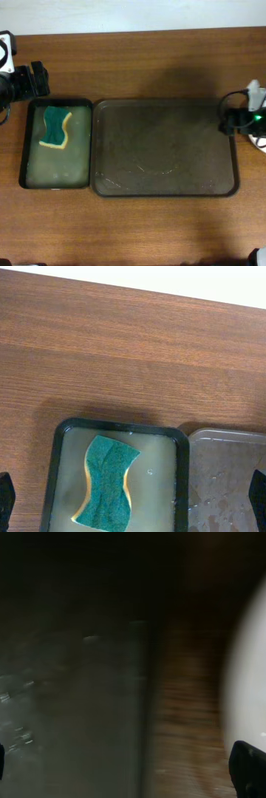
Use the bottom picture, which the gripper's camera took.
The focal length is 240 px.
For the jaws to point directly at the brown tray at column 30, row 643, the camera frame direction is up.
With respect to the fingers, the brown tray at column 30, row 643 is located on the left.
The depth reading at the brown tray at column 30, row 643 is 0.17 metres.
